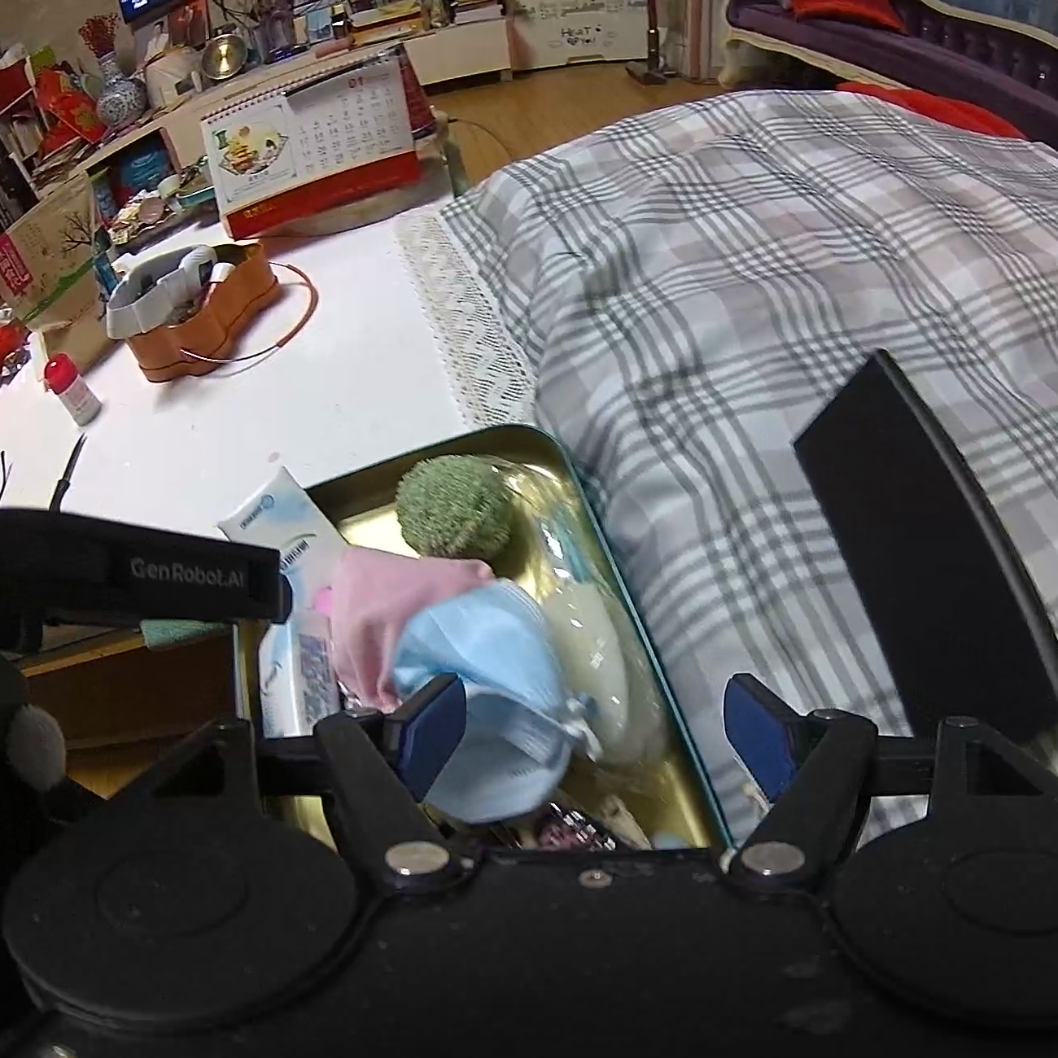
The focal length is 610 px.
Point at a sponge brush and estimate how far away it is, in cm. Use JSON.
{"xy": [454, 504], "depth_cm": 28.9}
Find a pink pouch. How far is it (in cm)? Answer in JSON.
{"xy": [378, 592], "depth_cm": 26.4}
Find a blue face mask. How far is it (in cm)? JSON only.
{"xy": [509, 762], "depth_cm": 19.8}
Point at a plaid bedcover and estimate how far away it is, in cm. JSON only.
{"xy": [694, 269], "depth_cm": 34.6}
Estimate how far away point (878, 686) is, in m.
0.204
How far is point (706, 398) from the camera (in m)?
0.291
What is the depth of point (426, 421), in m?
0.413
